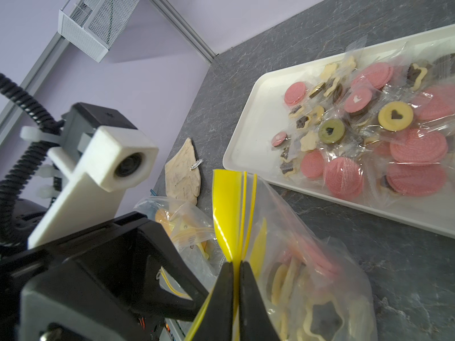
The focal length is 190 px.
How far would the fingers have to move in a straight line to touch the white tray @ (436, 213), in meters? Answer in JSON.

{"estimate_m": 0.211}

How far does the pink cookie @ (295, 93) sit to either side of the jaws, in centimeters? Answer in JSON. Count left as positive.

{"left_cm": -11.5}

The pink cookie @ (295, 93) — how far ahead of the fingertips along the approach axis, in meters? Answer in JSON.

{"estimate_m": 0.321}

